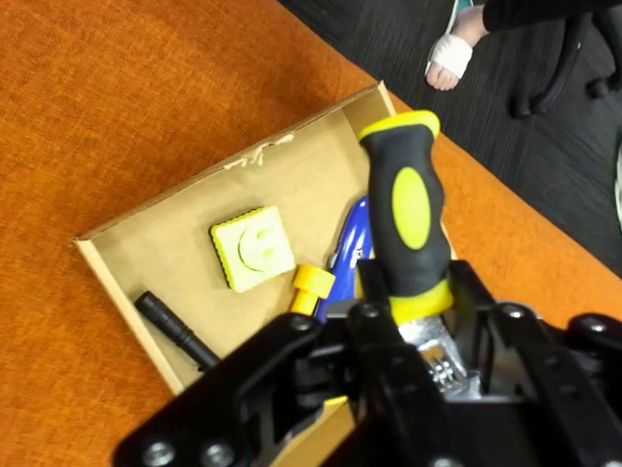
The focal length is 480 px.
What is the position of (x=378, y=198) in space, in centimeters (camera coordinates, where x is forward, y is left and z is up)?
(17.1, -2.4, 1.3)

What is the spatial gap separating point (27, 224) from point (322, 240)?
21.8cm

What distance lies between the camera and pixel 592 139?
1408 millimetres

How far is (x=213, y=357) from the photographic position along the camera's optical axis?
0.356 metres

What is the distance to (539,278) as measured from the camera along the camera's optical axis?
0.571m

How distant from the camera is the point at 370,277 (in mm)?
149

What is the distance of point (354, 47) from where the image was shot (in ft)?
3.340

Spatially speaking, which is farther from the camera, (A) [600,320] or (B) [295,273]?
(B) [295,273]

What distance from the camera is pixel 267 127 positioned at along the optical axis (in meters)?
0.396

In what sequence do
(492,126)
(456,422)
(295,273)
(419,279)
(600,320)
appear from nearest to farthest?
(456,422)
(600,320)
(419,279)
(295,273)
(492,126)

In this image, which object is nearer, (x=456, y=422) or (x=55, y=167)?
(x=456, y=422)

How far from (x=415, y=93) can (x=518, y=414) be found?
108.7cm

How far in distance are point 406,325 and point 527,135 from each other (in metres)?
1.273

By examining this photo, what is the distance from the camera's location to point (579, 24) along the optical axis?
3.763 ft

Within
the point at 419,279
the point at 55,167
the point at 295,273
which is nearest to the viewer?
the point at 419,279

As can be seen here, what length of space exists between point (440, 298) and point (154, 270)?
24.3cm

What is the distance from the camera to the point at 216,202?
369mm

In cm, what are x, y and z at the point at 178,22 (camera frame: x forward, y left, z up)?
(35.9, 9.8, 15.7)

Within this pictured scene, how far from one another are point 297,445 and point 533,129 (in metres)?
1.175

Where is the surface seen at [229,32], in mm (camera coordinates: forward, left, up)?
(380, 64, 159)

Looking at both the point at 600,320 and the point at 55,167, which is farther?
the point at 55,167

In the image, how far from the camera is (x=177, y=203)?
0.355 meters
